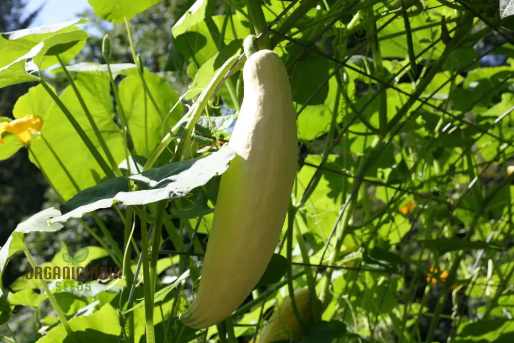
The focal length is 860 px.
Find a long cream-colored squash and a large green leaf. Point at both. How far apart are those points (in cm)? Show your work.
Long cream-colored squash: at (250, 194), depth ≈ 123.7 cm
Large green leaf: at (152, 182), depth ≈ 125.6 cm
Offset across the image ≈ 14.4 cm
Depth offset = 125.6 - 123.7 = 1.9 cm
Straight-line distance = sqrt(offset across the image^2 + depth offset^2) = sqrt(14.4^2 + 1.9^2) = 14.5 cm
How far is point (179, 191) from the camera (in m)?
1.17
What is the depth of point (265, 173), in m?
1.24
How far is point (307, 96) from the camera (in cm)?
176.5
